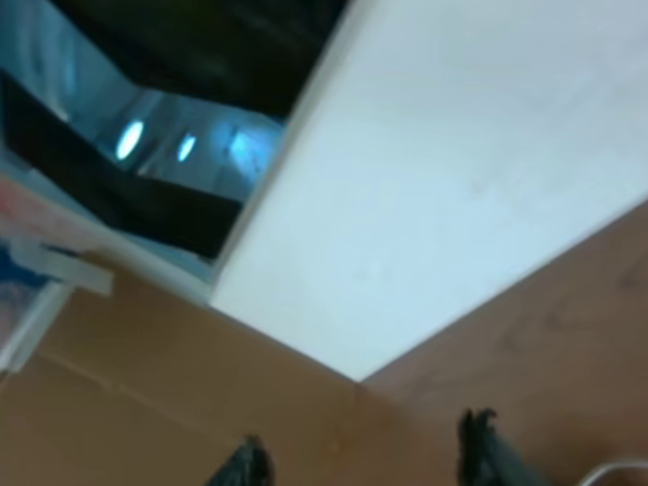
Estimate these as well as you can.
For this image, determine the depth of pixel (93, 32). Round it.
About 82 cm.
camera to pixel (164, 410) distance pls
Round it.
Close to 103 cm.
the depth at pixel (325, 39)? Round it.
Estimated at 69 cm.
Pixel (238, 146) vs pixel (471, 405): how much deeper into the scene is the first? Round it.
My estimate is 15 cm.
I want to know how far pixel (325, 39) is from pixel (93, 32). Round it.
Looks like 35 cm.
Which object lies further away from the lens, pixel (160, 48) or pixel (322, 350)?
I think pixel (322, 350).
